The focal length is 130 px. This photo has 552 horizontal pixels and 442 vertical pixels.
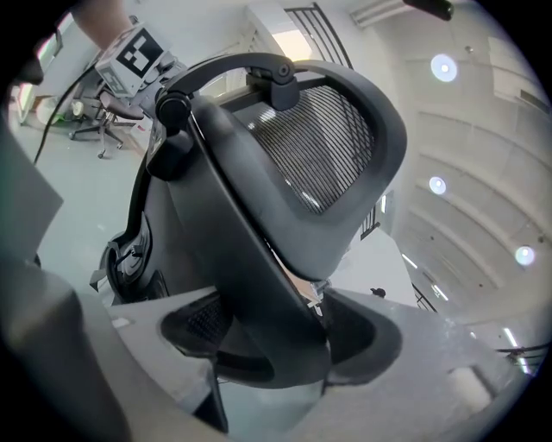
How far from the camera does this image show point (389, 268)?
2901mm

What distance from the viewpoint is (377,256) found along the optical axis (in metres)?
3.299

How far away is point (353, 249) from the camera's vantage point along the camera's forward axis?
389.8cm

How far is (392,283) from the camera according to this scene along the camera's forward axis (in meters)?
2.624

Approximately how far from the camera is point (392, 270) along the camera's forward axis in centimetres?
280.3

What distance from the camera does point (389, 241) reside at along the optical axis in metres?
3.355

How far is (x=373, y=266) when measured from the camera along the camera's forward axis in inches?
126.28

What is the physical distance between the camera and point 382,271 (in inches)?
116.62

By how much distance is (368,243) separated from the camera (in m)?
3.707
